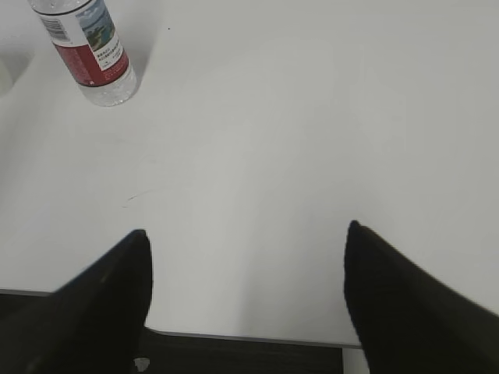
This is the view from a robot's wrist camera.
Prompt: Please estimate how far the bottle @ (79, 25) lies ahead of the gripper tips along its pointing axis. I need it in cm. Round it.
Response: 29 centimetres

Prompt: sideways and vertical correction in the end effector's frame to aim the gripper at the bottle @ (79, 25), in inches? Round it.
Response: 6 inches to the left; 2 inches up

